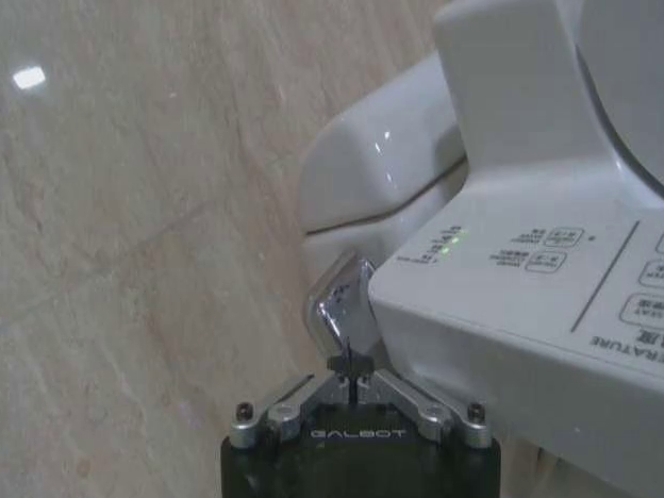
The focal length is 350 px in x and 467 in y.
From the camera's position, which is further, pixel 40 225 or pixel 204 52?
pixel 204 52

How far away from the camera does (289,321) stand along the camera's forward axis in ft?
1.111

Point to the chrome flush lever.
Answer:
(338,304)

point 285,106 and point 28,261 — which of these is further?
point 285,106

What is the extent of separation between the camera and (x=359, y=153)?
0.248 m

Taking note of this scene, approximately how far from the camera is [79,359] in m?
0.259

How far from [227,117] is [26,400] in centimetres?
22.7

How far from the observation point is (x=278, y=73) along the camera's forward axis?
1.199 feet

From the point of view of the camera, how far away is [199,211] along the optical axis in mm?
312

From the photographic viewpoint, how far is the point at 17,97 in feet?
0.858

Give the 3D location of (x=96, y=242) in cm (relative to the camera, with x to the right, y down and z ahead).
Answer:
(-18.6, -0.4, 27.3)

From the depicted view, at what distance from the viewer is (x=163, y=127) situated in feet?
1.005

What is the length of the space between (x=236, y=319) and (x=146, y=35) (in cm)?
20.6

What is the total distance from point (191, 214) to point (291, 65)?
16.3cm

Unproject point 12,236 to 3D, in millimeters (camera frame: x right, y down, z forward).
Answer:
(-231, -7, 250)

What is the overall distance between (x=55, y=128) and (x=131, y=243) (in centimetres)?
8.5

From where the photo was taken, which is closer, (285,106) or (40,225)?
(40,225)

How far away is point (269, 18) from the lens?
36.8cm
